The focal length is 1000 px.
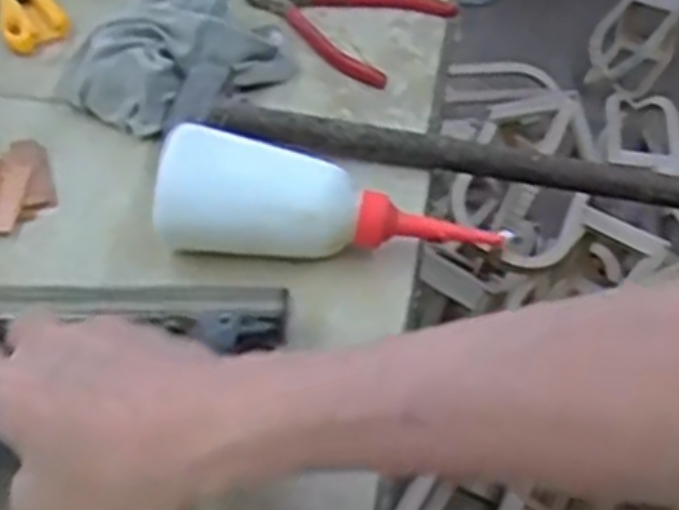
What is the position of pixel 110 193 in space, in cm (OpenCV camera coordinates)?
(-12.9, -3.5, 57.3)

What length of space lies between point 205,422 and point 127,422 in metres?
0.027

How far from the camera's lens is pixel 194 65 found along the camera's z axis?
62.8 cm

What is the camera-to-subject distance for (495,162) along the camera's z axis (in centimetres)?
57.5

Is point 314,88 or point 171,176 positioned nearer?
point 171,176

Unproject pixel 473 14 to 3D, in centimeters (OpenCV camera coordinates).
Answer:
(30.3, -54.2, 224.9)

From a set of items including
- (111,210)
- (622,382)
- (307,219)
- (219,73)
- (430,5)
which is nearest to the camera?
(622,382)

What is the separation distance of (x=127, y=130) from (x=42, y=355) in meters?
0.274

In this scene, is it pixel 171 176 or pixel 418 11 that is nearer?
pixel 171 176

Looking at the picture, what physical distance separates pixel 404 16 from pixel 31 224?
309 millimetres

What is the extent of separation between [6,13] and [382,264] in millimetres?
351

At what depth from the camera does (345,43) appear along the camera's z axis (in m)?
0.705

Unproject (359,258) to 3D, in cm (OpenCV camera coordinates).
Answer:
(1.1, 0.2, 54.1)

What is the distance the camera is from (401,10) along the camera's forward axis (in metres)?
0.722

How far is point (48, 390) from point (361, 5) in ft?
1.505

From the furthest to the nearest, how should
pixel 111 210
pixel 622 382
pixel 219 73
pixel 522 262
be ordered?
1. pixel 522 262
2. pixel 219 73
3. pixel 111 210
4. pixel 622 382

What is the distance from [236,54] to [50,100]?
0.403 feet

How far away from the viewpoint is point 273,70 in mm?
667

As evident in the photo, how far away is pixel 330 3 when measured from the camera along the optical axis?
2.373 feet

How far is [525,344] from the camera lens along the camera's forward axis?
30.7cm

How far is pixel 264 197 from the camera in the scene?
50.5 centimetres

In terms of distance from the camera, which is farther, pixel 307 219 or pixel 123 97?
pixel 123 97

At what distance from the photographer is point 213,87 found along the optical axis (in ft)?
2.004
